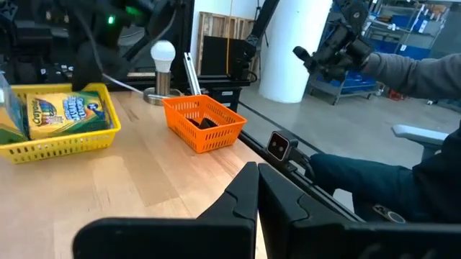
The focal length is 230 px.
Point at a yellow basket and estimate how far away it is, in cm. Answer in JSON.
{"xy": [27, 151], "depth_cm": 33.4}
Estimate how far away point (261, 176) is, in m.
0.089
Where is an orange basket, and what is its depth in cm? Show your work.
Position in the image: (196, 107)
Endpoints: (163, 100), (233, 142)
Size in the image = sqrt((233 - 163)^2 + (142 - 100)^2) = 82 px
True size ≈ 17.6 cm
Distance = focal length * true size / size in the image = 230 * 17.6 / 82 = 49.4 cm
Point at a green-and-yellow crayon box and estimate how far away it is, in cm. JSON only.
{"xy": [66, 114], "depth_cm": 37.8}
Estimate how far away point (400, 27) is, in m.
3.250
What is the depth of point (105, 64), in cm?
37.3
